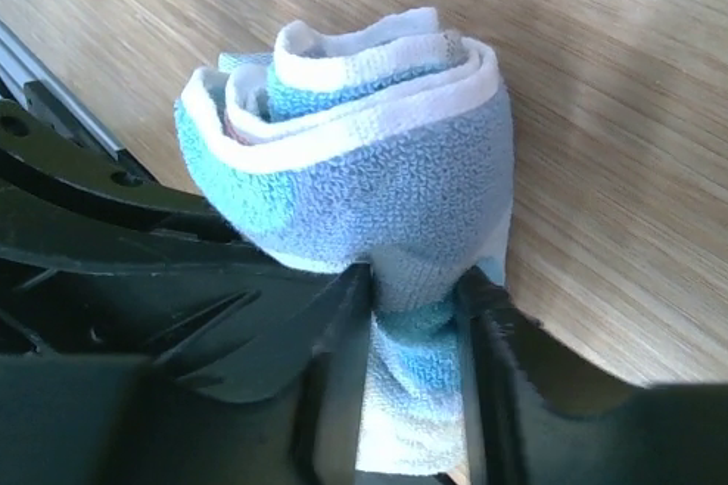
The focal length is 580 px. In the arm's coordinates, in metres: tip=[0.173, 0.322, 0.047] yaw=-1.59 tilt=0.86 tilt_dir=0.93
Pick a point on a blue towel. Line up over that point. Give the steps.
Blue towel: at (350, 148)
Where the gripper would land: (492, 236)
Gap right in the picture ≈ 0.006 m (as if seen from straight overhead; perspective puts the point's pixel left of the landing spot)
Gap up in the picture ≈ 0.042 m
Picture right, in the arm's axes = (cos(yaw), sin(yaw)) = (cos(-1.59), sin(-1.59)) = (-0.019, -1.000)
Picture up, in the arm's axes = (-sin(yaw), cos(yaw)) = (1.000, -0.019)
Move = gap right × picture right + gap up × picture up = 0.006 × (-0.019, -1.000) + 0.042 × (1.000, -0.019) = (0.042, -0.007) m
Target = tip + move = (0.173, 0.322) + (0.042, -0.007) = (0.215, 0.315) m
Length of the move = √(0.042² + (-0.007)²) = 0.043 m
Lined up already (within 0.02 m)? 0.043 ≥ 0.02, so no
